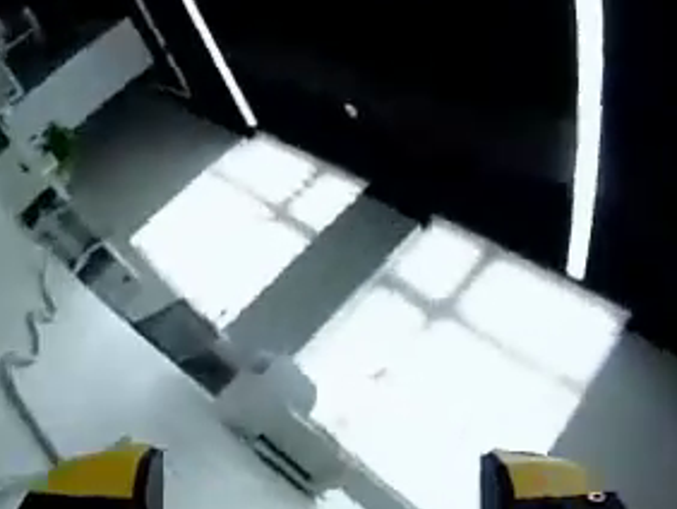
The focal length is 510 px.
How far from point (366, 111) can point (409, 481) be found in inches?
102.12

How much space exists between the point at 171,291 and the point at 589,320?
320.7 centimetres

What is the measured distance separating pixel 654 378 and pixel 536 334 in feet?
2.786

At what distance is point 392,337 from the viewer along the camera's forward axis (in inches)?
133.31

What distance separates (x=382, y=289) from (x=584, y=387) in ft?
5.175

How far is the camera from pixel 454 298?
3408mm

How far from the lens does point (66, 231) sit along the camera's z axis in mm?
3062

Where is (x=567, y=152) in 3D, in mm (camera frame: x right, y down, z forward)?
(1301, -557, 2604)

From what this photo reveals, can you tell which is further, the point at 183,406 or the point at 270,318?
the point at 270,318

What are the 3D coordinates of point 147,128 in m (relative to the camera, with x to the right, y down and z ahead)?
(-2.290, -1.499, 5.623)

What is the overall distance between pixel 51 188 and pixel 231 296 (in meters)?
1.631

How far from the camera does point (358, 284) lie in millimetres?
3659

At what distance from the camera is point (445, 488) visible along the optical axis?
269.4cm

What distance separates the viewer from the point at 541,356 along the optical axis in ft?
9.749

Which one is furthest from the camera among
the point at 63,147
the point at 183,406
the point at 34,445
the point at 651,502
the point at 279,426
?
the point at 63,147

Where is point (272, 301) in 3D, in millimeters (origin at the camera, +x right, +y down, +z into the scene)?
(-494, 354, 3773)

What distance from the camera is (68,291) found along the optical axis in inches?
34.53

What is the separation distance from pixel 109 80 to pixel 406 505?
519.5 centimetres

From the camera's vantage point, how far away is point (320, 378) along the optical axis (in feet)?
11.015

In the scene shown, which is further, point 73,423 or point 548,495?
point 73,423

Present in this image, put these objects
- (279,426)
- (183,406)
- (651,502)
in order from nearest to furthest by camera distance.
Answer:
(183,406) → (279,426) → (651,502)

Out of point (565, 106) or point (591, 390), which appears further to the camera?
point (591, 390)

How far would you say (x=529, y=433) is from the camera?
272.1cm
